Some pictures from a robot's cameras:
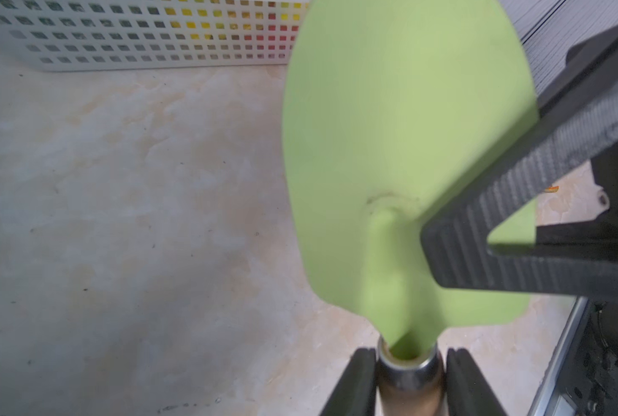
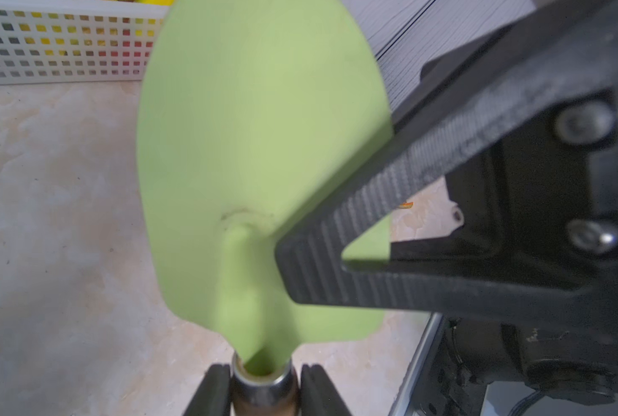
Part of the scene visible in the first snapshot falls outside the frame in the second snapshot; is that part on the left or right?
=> left
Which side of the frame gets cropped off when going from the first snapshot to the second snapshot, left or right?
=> left
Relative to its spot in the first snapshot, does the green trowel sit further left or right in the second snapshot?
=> left
